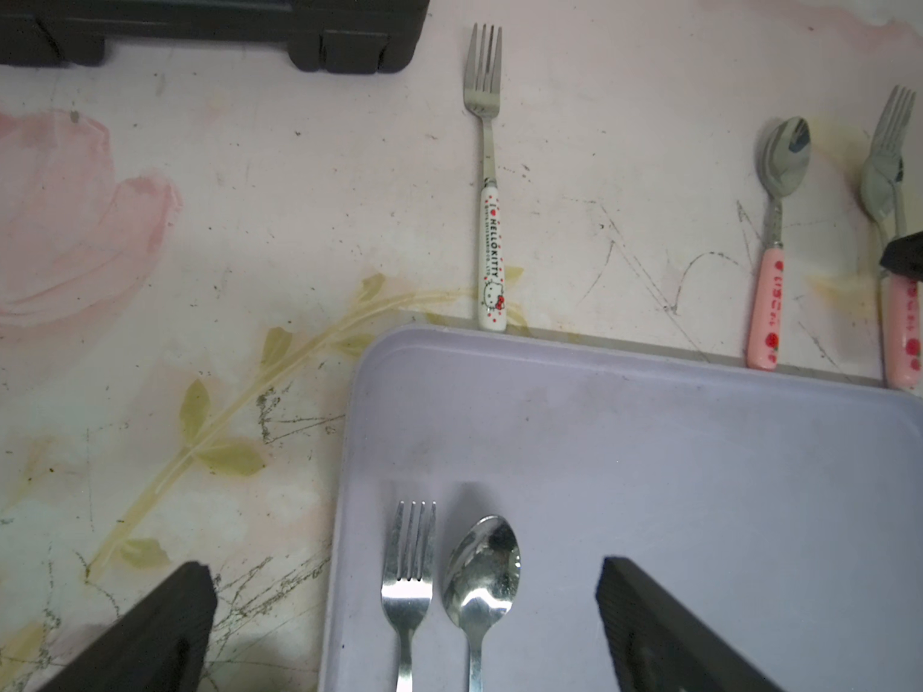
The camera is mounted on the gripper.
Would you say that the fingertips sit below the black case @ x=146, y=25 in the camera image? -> Yes.
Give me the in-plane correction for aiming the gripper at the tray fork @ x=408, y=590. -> Roughly 1 millimetre right and 87 millimetres down.
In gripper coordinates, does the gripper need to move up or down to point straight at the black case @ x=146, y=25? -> Move up.
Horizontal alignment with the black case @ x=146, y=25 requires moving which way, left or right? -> For the black case @ x=146, y=25, it's left.
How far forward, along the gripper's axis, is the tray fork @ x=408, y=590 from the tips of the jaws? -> Still 58 millimetres.
